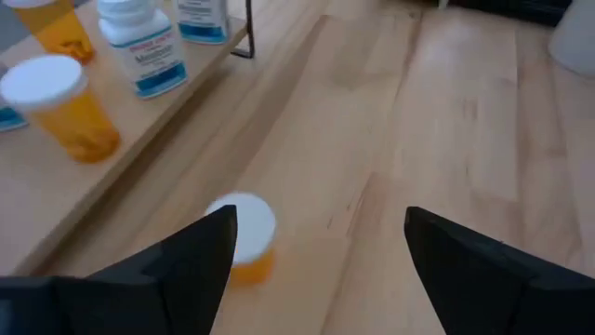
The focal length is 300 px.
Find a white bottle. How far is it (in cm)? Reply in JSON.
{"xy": [135, 24], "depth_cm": 22.1}
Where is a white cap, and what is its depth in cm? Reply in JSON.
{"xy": [257, 223], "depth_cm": 18.5}
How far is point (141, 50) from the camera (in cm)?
23.6
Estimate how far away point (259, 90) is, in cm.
35.3
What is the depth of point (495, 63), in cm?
40.1
